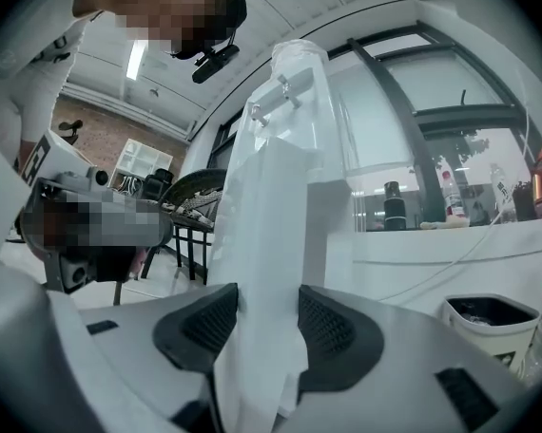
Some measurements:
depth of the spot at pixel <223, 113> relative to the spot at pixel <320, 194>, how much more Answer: 207.4 cm.
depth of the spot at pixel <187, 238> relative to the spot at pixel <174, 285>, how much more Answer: 15.8 cm.
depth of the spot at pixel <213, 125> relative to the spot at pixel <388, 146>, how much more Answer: 179.5 cm.
